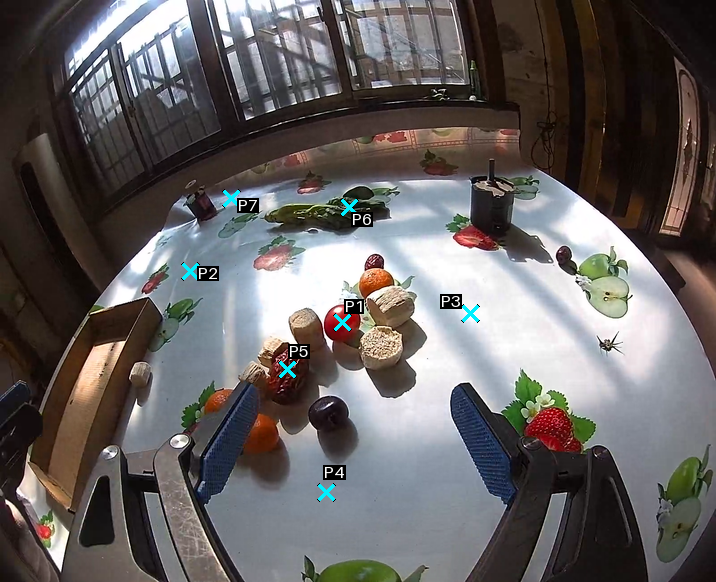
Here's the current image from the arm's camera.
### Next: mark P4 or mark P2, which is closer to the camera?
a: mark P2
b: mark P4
b

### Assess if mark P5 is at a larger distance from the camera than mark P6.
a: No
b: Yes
a

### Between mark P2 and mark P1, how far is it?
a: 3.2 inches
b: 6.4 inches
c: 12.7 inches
c

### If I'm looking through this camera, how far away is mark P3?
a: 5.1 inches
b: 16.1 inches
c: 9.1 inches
c

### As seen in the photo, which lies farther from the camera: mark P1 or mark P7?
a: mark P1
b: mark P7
b

